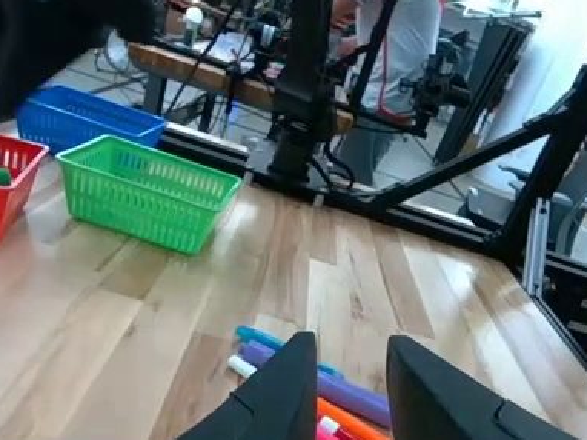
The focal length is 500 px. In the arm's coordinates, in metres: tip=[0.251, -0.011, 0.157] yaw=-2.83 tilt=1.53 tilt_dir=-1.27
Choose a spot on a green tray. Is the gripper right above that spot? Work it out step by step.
Green tray: at (143, 193)
Going straight down, the gripper lands: below the picture
Error right in the picture ≈ -0.146 m
Error up in the picture ≈ 0.352 m
Picture right, in the arm's axes = (cos(yaw), sin(yaw)) = (cos(-2.83), sin(-2.83)) = (-0.952, -0.307)
Picture up, in the arm's axes = (-sin(yaw), cos(yaw)) = (0.307, -0.952)
Move = error right * picture right + error up * picture up = -0.146 * (-0.952, -0.307) + 0.352 * (0.307, -0.952) = (0.247, -0.290) m
Target = tip + move = (0.251, -0.011) + (0.247, -0.290) = (0.498, -0.301) m
Distance to move = sqrt(0.247^2 + (-0.290)^2) = 0.381 m
Lined up (within 0.02 m)? 0.381 >= 0.02, so no
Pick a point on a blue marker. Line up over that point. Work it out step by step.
Blue marker: at (248, 336)
Going straight down, the gripper lands: below the picture
Error right in the picture ≈ -0.020 m
Error up in the picture ≈ 0.246 m
Picture right, in the arm's axes = (cos(yaw), sin(yaw)) = (cos(-2.83), sin(-2.83)) = (-0.952, -0.307)
Picture up, in the arm's axes = (-sin(yaw), cos(yaw)) = (0.307, -0.952)
Move = error right * picture right + error up * picture up = -0.020 * (-0.952, -0.307) + 0.246 * (0.307, -0.952) = (0.095, -0.228) m
Target = tip + move = (0.251, -0.011) + (0.095, -0.228) = (0.346, -0.239) m
Distance to move = sqrt(0.095^2 + (-0.228)^2) = 0.247 m
Lined up before moving (within 0.02 m)? 0.247 >= 0.02, so no
